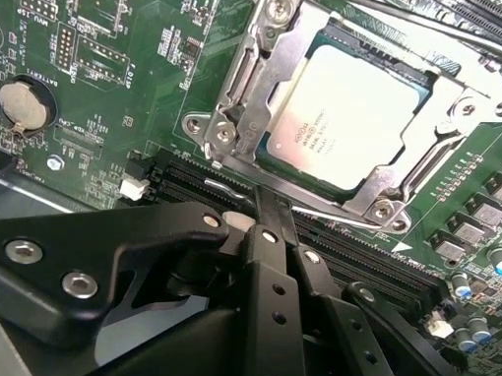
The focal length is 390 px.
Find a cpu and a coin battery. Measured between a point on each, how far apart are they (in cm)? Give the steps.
Cpu: at (357, 115), depth ≈ 13.4 cm
Coin battery: at (26, 103), depth ≈ 15.6 cm
Offset across the image ≈ 12.8 cm
Depth offset = 15.6 − 13.4 = 2.2 cm
Straight-line distance = √(offset across the image² + depth offset²) = √(12.8² + 2.2²) = 13.0 cm
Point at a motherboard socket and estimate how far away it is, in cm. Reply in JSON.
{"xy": [230, 89], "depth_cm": 13.8}
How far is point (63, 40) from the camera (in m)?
0.14
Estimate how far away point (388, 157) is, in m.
0.14
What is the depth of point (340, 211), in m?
0.16
